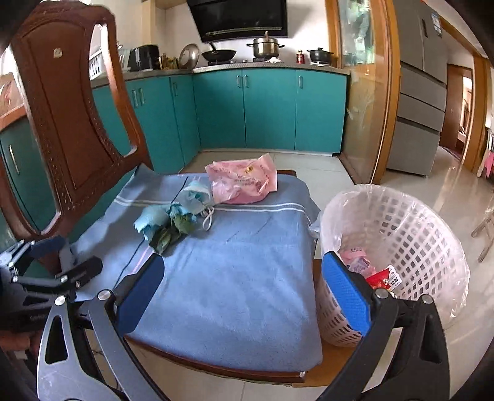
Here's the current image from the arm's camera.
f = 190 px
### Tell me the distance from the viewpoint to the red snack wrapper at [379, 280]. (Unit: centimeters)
Seen from the camera, the red snack wrapper at [379, 280] lies at a depth of 24.6 cm.

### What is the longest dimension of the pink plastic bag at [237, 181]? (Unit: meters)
Physically, the pink plastic bag at [237, 181] is about 0.131 m in length.

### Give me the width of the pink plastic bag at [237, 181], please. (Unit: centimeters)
In reality, the pink plastic bag at [237, 181] is 8.5 cm wide.

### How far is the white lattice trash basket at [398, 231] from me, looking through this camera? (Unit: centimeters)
The z-distance from the camera to the white lattice trash basket at [398, 231] is 29.0 cm.

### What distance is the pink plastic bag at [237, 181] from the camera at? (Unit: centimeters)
The pink plastic bag at [237, 181] has a depth from the camera of 34.9 cm.

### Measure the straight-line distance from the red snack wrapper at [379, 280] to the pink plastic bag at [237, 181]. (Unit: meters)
The real-world distance between the red snack wrapper at [379, 280] and the pink plastic bag at [237, 181] is approximately 0.320 m.

